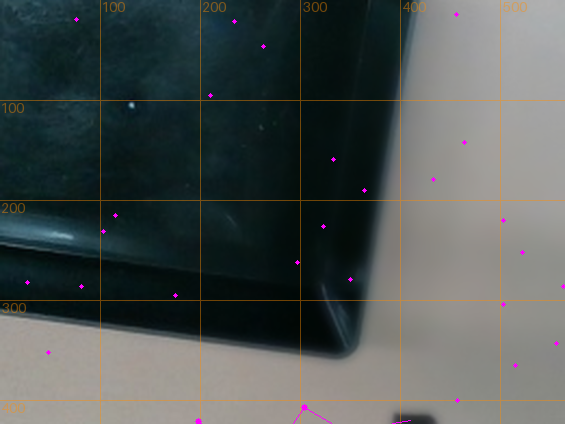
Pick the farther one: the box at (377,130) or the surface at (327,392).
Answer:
the surface at (327,392)
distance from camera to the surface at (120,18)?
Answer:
about 55.6 cm
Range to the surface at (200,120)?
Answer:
about 57.6 cm
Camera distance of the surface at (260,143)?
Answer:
about 58.3 cm
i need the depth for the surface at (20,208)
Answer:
about 58.4 cm
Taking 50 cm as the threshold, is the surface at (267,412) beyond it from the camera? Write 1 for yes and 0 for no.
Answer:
1
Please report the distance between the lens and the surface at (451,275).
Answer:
about 61.3 cm
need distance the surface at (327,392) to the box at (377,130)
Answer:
about 20.9 cm
